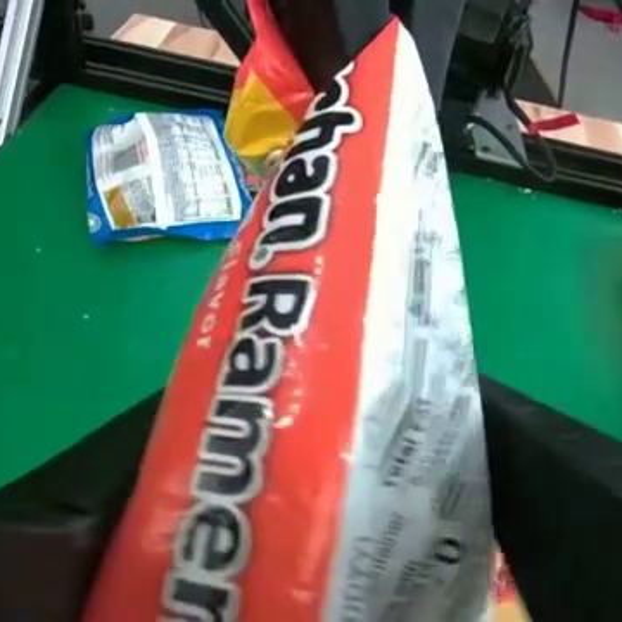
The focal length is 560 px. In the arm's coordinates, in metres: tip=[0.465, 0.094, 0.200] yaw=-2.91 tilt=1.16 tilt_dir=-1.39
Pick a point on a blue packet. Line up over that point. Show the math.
Blue packet: pixel (165, 175)
Spot straight below the gripper: (345, 402)
Offset right in the picture ≈ -0.087 m
Offset up in the picture ≈ 0.297 m
Picture right, in the arm's axes = (cos(yaw), sin(yaw)) = (cos(-2.91), sin(-2.91)) = (-0.973, -0.230)
Picture up, in the arm's axes = (-sin(yaw), cos(yaw)) = (0.230, -0.973)
Move = offset right * picture right + offset up * picture up = -0.087 * (-0.973, -0.230) + 0.297 * (0.230, -0.973) = (0.153, -0.269) m
Goal = tip + move = (0.465, 0.094) + (0.153, -0.269) = (0.618, -0.175) m
Distance to move = sqrt(0.153^2 + (-0.269)^2) = 0.309 m
Lined up before moving (within 0.02 m)? 0.309 >= 0.02, so no
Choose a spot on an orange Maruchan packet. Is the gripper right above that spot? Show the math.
Orange Maruchan packet: pixel (306, 519)
Spot straight below the gripper: (345, 402)
Offset right in the picture ≈ -0.012 m
Offset up in the picture ≈ -0.039 m
Picture right, in the arm's axes = (cos(yaw), sin(yaw)) = (cos(-2.91), sin(-2.91)) = (-0.973, -0.230)
Picture up, in the arm's axes = (-sin(yaw), cos(yaw)) = (0.230, -0.973)
Move = offset right * picture right + offset up * picture up = -0.012 * (-0.973, -0.230) + (-0.039) * (0.230, -0.973) = (0.003, 0.041) m
Goal = tip + move = (0.465, 0.094) + (0.003, 0.041) = (0.468, 0.135) m
Distance to move = sqrt(0.003^2 + 0.041^2) = 0.041 m
Lined up (within 0.02 m)? 0.041 >= 0.02, so no
